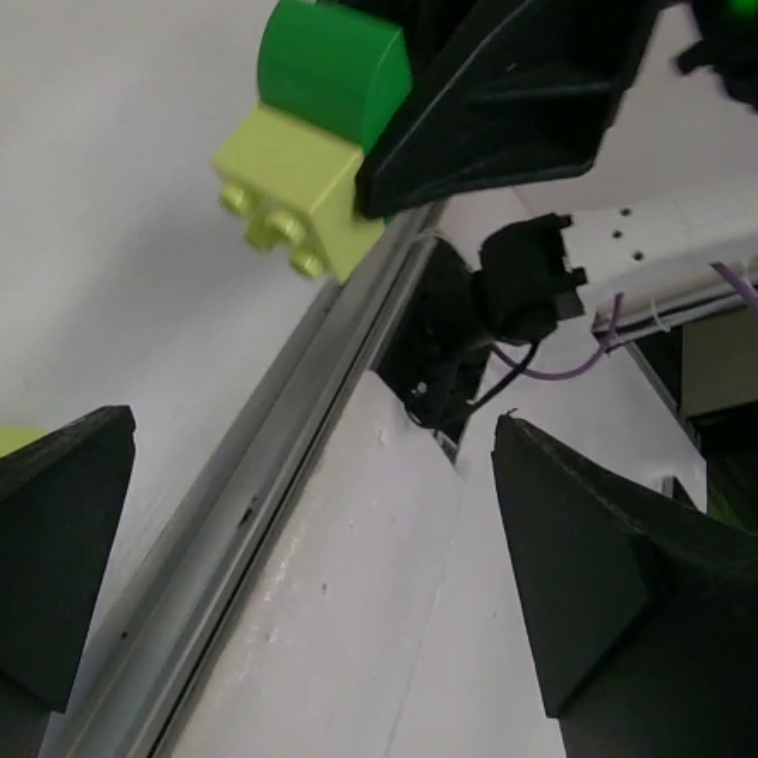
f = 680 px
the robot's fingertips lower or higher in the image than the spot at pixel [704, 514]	higher
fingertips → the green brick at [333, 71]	77 mm
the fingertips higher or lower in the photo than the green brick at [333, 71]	lower
